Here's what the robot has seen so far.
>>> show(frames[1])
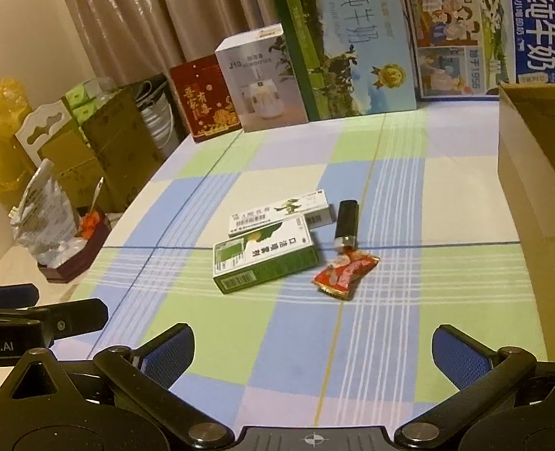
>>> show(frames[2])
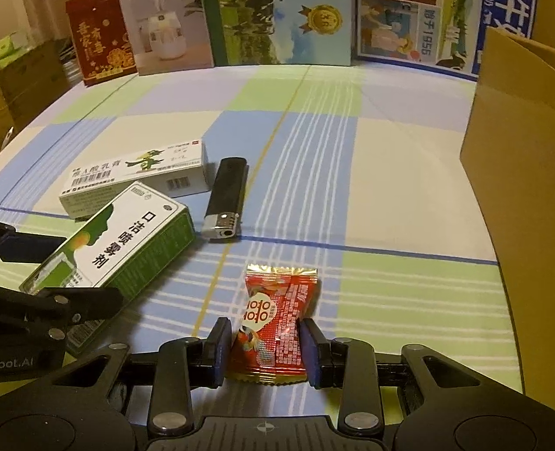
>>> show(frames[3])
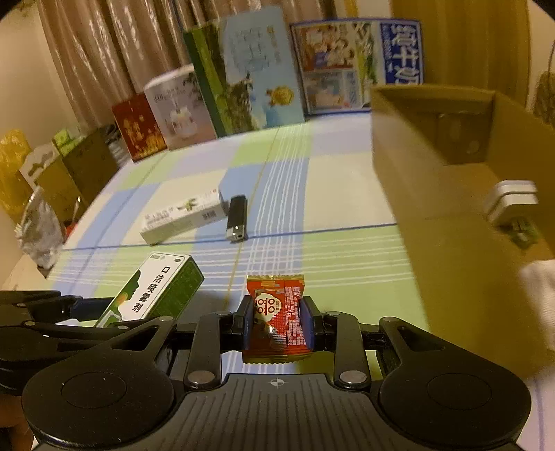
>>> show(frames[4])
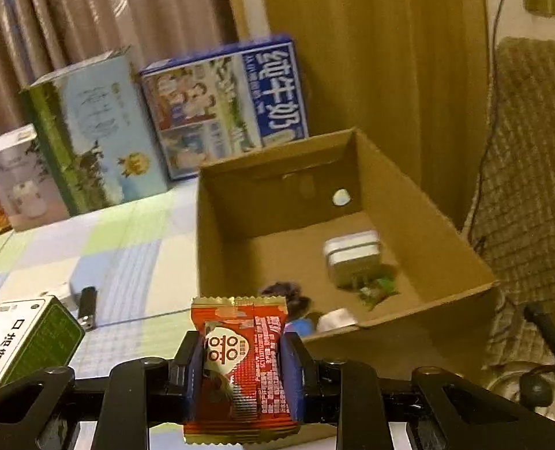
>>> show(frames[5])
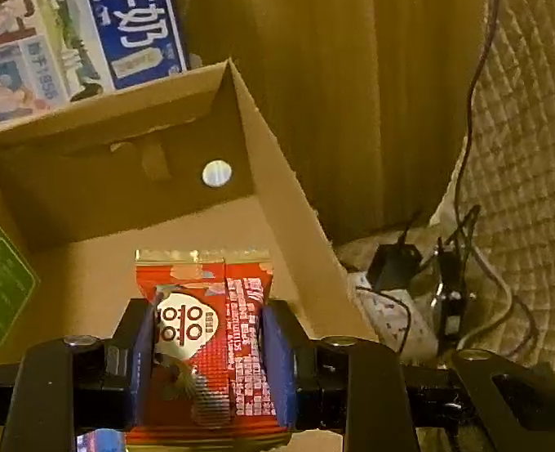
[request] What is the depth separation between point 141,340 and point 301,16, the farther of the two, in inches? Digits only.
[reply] 26.7
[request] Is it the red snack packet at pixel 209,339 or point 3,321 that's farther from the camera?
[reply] point 3,321
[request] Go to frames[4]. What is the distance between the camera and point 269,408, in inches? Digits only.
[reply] 5.1
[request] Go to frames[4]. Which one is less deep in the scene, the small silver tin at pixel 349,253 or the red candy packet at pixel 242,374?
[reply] red candy packet
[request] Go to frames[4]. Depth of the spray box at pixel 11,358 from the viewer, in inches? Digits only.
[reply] 6.6
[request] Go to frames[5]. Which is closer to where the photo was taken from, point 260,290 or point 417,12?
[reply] point 260,290
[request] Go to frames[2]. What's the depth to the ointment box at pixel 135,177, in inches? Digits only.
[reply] 9.0
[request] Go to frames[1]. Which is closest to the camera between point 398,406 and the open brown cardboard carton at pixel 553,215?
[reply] open brown cardboard carton at pixel 553,215
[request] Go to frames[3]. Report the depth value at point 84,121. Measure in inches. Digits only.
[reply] 54.2
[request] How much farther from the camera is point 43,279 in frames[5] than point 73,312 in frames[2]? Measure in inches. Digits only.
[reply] 13.8
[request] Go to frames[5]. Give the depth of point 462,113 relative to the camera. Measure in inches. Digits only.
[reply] 38.8
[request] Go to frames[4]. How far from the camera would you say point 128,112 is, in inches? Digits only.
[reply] 27.7
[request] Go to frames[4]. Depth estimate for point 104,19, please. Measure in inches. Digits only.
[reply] 55.3
